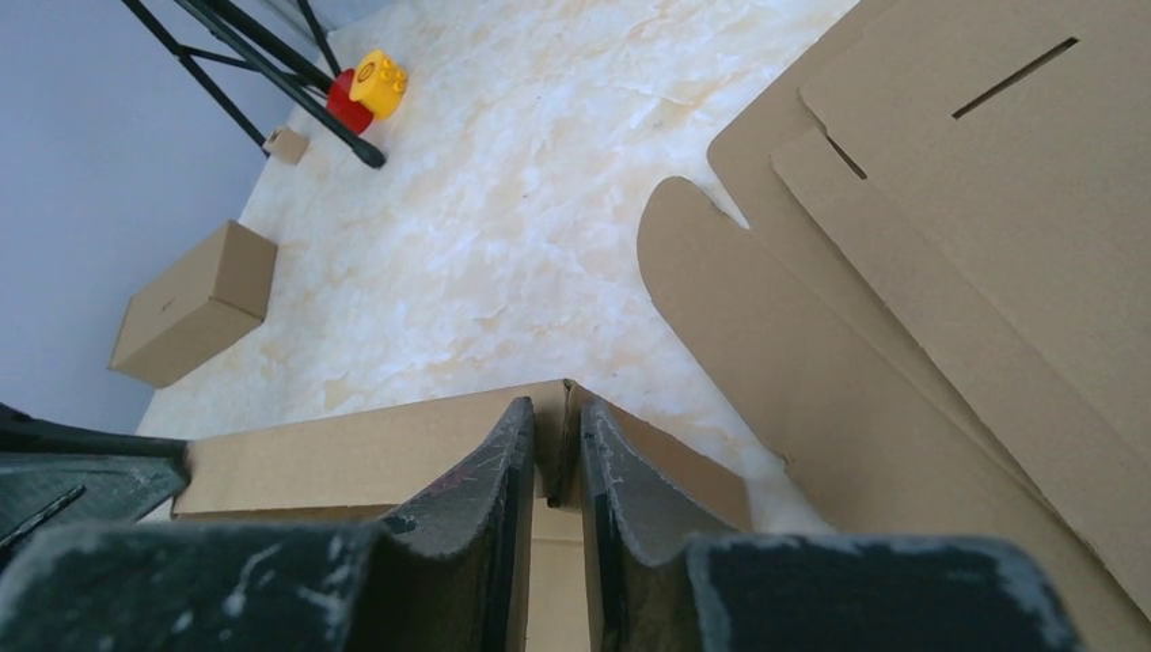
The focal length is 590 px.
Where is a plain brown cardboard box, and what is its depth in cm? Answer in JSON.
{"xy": [197, 309], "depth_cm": 51.5}
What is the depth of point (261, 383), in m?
0.502
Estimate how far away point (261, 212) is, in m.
0.651
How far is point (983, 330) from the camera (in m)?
0.209
